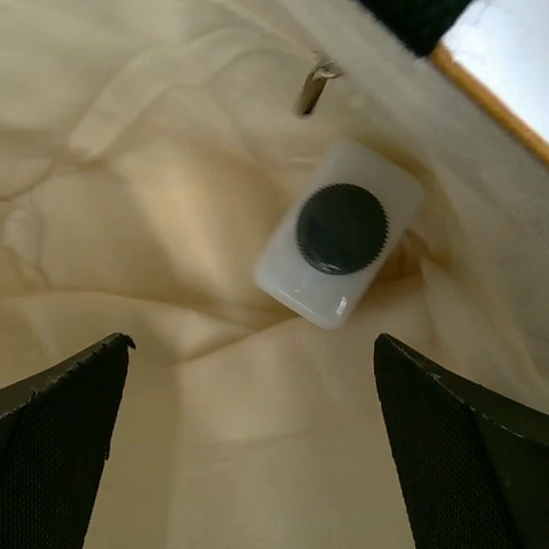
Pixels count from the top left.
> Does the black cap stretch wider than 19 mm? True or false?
True
